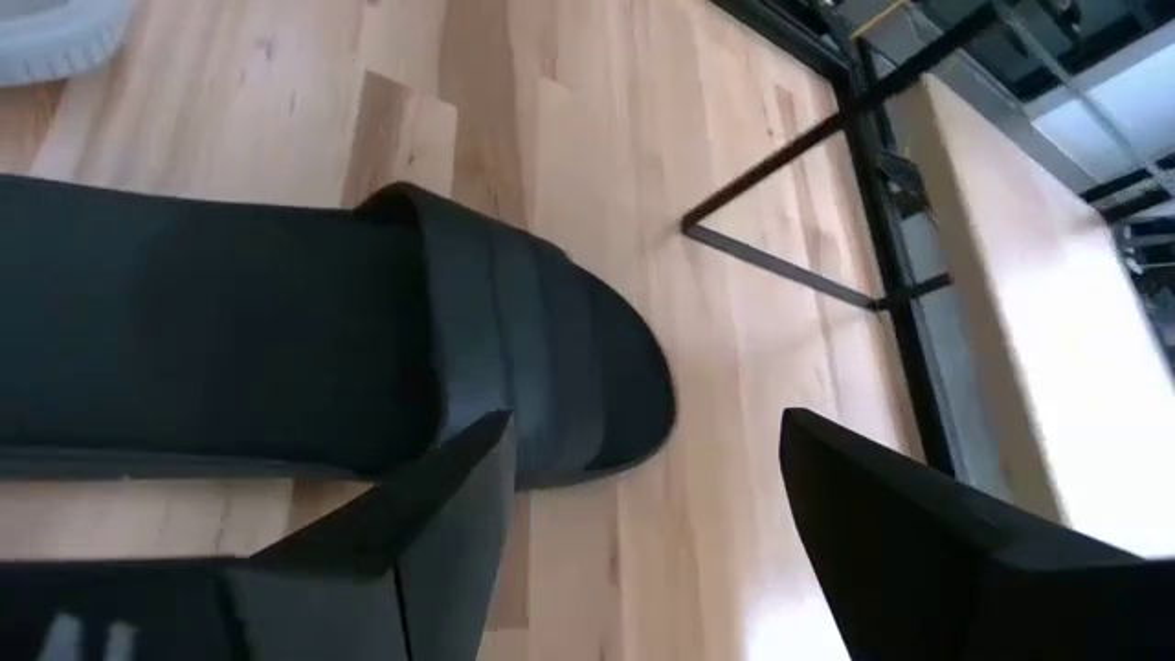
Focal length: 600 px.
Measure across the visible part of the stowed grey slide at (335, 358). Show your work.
Physical size ≈ 8.8 cm
Endpoints: (333, 476), (339, 209)
Size in pixels = √((339 - 333)² + (476 - 209)²) = 267 px
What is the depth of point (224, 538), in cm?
17.4
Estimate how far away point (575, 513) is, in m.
0.24
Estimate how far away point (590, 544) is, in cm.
24.4
